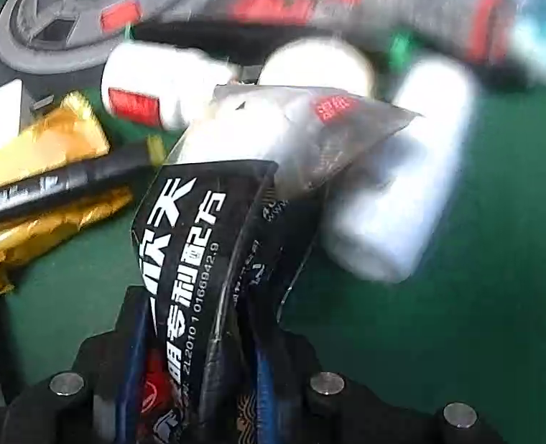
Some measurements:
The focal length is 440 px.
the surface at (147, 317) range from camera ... 9.9 centimeters
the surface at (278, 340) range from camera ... 9.5 centimeters
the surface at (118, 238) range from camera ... 20.1 centimeters
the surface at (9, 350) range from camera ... 17.9 centimeters
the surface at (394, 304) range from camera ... 17.3 centimeters
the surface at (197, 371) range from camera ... 9.6 centimeters
